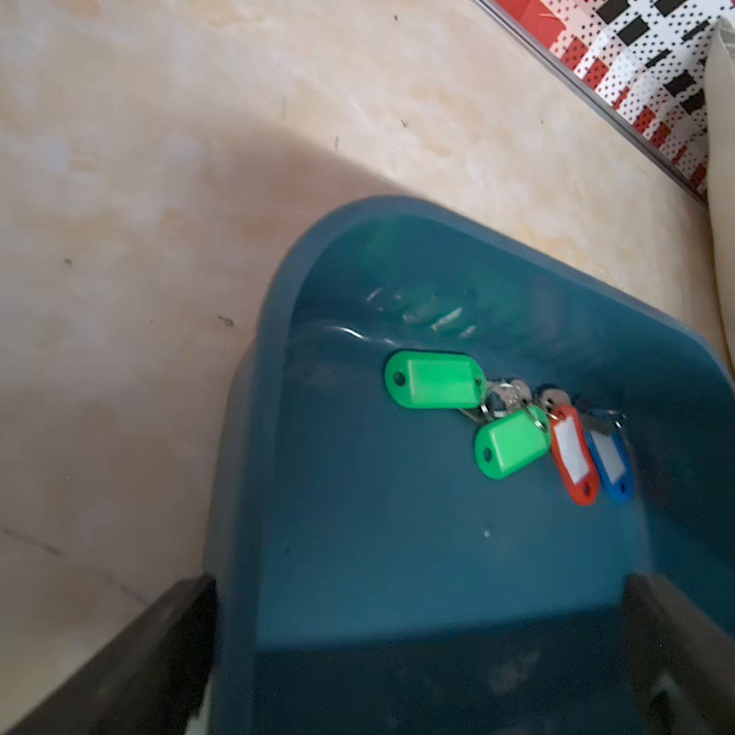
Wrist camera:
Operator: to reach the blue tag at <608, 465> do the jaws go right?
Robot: Yes.
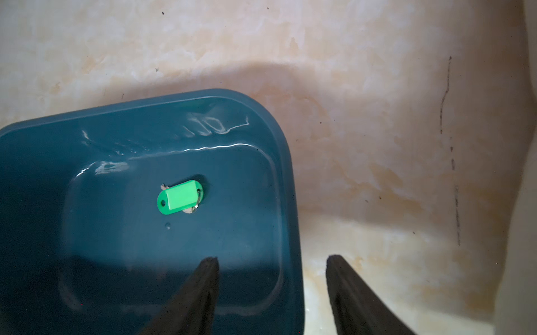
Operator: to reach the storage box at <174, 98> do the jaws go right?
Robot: No.
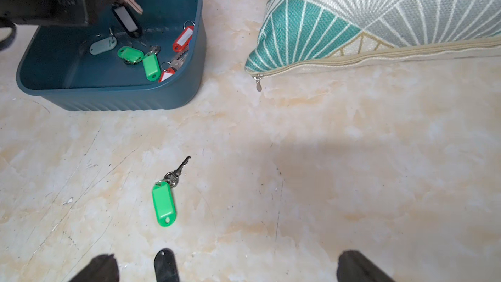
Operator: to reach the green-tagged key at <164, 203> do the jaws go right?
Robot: No.
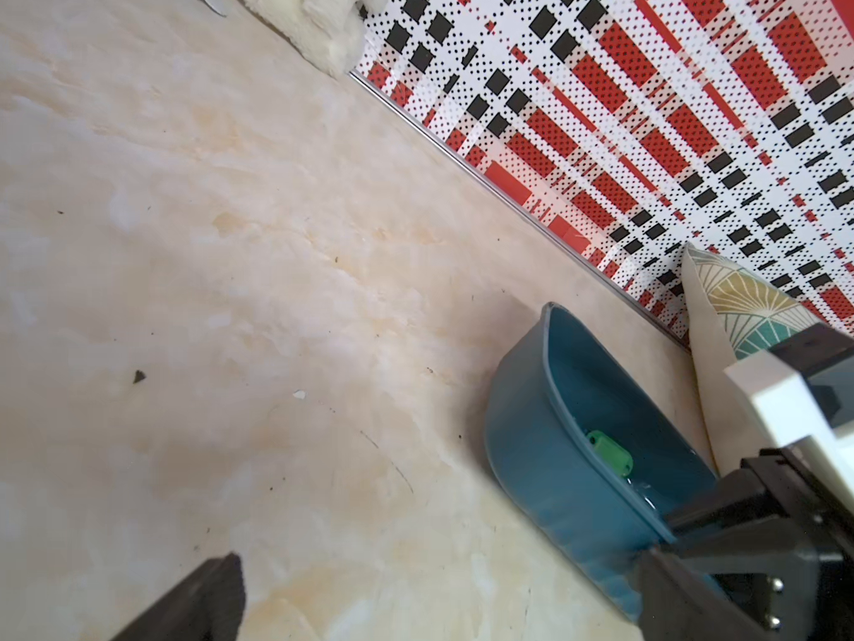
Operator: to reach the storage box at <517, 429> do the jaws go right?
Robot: Yes.
